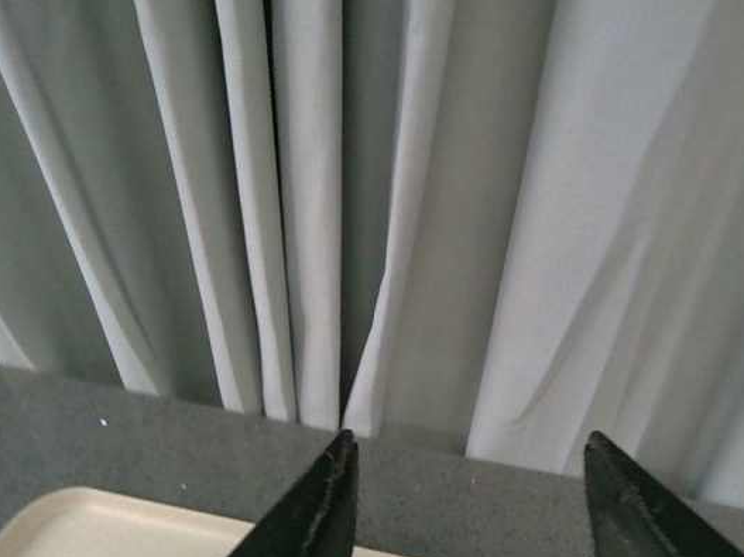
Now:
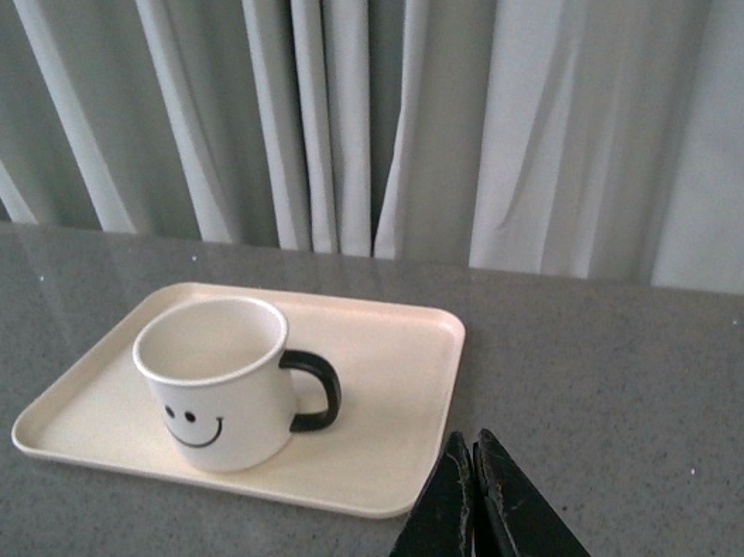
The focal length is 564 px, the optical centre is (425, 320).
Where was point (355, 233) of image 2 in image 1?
[318, 403]
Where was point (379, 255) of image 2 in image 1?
[350, 430]
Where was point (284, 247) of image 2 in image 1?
[227, 406]
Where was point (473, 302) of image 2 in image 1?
[473, 531]
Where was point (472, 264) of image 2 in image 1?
[471, 453]
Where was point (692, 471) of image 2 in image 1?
out of view
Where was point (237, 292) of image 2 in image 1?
[147, 506]
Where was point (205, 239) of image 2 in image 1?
[126, 385]
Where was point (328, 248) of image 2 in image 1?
[283, 416]
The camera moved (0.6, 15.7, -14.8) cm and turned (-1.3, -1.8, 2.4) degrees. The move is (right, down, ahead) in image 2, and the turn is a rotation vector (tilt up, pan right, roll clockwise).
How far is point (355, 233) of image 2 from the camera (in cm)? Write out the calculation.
In image 1: (318, 403)
Lens distortion: small
Corrected for the turn = (318, 403) rotated by (1.3, 1.8, -2.4) degrees = (340, 394)
Parallax in y = 394 - 233 = 161 px
Pixels from centre = 394 - 320 = 74 px
Depth = (focal length * move down - pixels from centre * move ahead) / parallax = (564 * 15.7 - 74 * (-14.8)) / 161 = (8854.8 - (-1095.2)) / 161 = 9950 / 161 = 61.8 cm
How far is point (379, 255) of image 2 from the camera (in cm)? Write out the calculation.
In image 1: (350, 430)
Lens distortion: small
Corrected for the turn = (350, 430) rotated by (1.3, 1.8, -2.4) degrees = (373, 419)
Parallax in y = 419 - 255 = 164 px
Pixels from centre = 419 - 320 = 99 px
Depth = (focal length * move down - pixels from centre * move ahead) / parallax = (564 * 15.7 - 99 * (-14.8)) / 164 = (8854.8 - (-1465.2)) / 164 = 10320 / 164 = 62.9 cm
